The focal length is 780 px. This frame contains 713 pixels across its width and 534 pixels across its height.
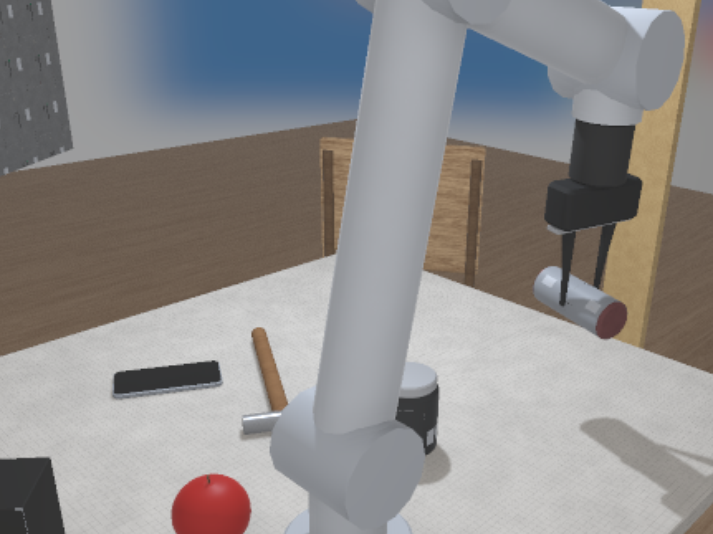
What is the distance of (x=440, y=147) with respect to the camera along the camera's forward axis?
694 mm

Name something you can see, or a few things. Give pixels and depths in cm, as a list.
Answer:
- can (581,303): 97.9 cm
- hammer (270,384): 115.1 cm
- phone (166,379): 120.0 cm

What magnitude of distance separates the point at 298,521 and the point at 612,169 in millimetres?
541

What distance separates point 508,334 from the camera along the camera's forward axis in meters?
1.358

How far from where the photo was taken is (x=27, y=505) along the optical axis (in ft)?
1.611

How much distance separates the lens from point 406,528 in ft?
2.720

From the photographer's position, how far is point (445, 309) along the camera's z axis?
1459 mm

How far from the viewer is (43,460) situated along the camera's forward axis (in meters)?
0.530

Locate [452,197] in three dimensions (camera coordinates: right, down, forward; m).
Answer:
(0.246, -0.177, 1.989)

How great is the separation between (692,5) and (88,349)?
1472mm

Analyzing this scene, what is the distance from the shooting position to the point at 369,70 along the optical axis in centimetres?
68.3

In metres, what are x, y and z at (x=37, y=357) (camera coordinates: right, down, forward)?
(-0.506, 0.146, 1.287)

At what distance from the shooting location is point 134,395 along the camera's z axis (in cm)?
116.5
